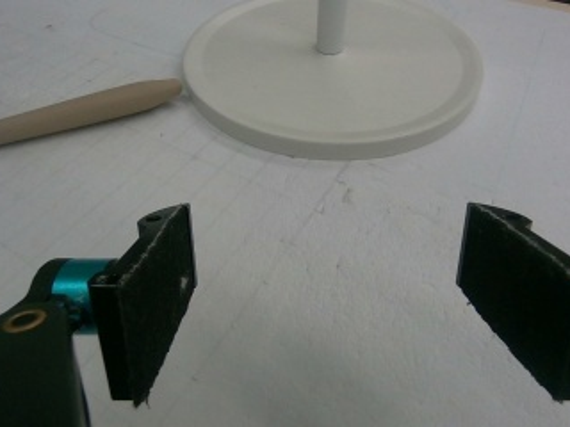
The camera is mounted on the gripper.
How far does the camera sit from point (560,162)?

211 millimeters

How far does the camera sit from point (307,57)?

264 millimeters

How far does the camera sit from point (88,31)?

323 millimeters

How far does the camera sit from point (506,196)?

197 millimeters

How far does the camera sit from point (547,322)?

72 millimeters

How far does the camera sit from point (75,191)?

205 millimeters

